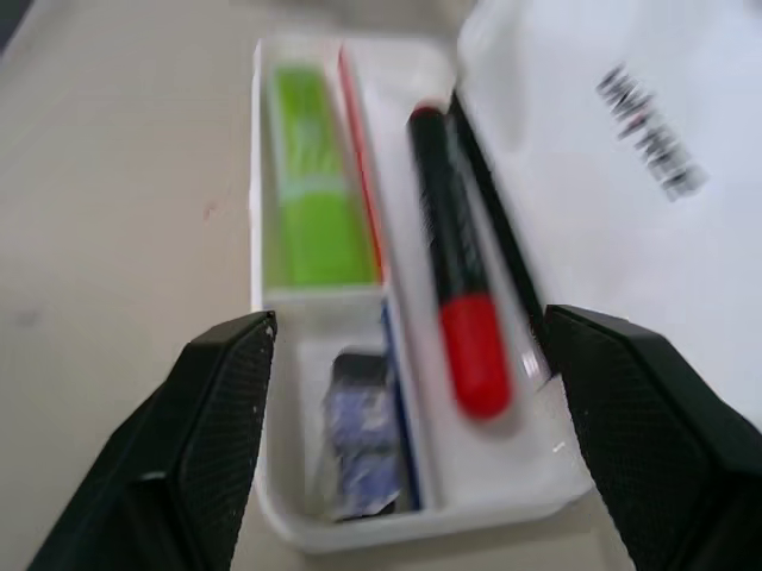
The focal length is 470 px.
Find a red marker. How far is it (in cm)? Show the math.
Location: (469, 324)
Edge pixels: (432, 267), (480, 257)
Apparent size = sqrt((480 - 432)^2 + (267 - 257)^2) = 49 px
Physical size ≈ 1.6 cm
Distance = focal length * physical size / apparent size = 470 * 1.6 / 49 = 15.3 cm
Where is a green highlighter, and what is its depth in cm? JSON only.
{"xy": [324, 231], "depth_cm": 15.7}
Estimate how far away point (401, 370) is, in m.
0.140
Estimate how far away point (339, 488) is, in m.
0.119
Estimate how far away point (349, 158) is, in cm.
18.4
